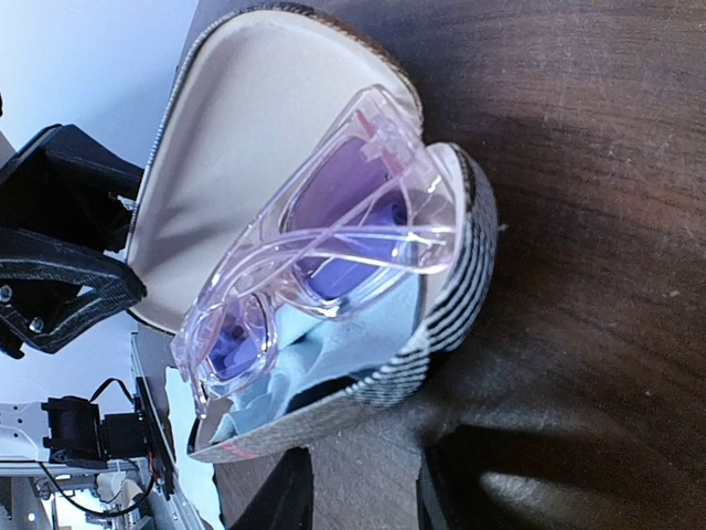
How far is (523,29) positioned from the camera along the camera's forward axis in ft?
0.255

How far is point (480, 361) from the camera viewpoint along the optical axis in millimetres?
86

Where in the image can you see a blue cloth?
(321,353)

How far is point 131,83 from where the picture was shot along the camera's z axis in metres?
0.454

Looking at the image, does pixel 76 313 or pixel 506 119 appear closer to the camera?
pixel 506 119

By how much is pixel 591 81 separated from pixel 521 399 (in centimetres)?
7.4

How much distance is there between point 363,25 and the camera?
0.420ft

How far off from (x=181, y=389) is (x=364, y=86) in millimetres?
305

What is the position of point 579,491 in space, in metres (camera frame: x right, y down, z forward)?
(0.049, 0.050, 0.062)

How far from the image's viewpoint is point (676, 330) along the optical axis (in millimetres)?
52

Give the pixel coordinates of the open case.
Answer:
(255, 110)

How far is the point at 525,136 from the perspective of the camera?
0.079 m

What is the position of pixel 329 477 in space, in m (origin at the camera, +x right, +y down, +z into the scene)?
(-0.011, 0.083, 0.128)

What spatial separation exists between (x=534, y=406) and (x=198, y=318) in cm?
10.5

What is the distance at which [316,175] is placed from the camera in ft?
0.288

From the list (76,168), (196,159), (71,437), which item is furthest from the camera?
(71,437)

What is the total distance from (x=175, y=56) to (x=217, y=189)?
0.536m

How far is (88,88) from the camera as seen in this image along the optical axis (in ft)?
1.372

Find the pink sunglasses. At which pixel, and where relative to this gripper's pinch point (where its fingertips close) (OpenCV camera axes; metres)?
[321,244], offset (-0.010, -0.059, -0.008)

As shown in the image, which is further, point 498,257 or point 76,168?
point 76,168
